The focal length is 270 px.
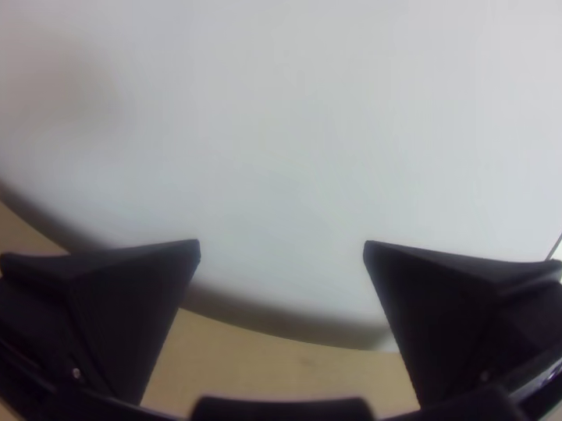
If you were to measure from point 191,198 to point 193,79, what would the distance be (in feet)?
0.64

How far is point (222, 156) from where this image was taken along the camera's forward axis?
39.5 cm

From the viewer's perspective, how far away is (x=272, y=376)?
356 mm

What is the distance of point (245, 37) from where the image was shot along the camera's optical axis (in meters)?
0.31

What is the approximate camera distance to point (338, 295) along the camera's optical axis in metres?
0.52

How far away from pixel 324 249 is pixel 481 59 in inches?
16.30

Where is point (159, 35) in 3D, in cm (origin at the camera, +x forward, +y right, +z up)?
(31.1, -18.7, 25.8)

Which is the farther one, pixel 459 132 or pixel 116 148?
pixel 116 148

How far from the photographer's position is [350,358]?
40.8 cm

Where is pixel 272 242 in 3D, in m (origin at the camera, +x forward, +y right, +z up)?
(0.463, -0.015, -0.055)

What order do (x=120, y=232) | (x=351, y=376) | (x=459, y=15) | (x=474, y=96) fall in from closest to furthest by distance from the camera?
(x=459, y=15)
(x=474, y=96)
(x=351, y=376)
(x=120, y=232)

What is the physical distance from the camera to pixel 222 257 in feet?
1.62

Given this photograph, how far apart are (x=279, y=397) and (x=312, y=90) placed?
443 mm

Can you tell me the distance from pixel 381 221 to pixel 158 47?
45.3cm

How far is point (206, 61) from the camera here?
0.33 metres

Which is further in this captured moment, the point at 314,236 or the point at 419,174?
the point at 314,236

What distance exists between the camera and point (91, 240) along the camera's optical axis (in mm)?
532

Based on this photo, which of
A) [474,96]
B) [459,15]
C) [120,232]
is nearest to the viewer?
[459,15]

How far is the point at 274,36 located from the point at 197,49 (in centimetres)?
11.3

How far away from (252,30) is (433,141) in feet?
1.02

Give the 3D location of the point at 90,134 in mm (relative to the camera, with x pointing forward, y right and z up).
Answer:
(401, -363, 132)

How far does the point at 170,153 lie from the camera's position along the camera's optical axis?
15.83 inches
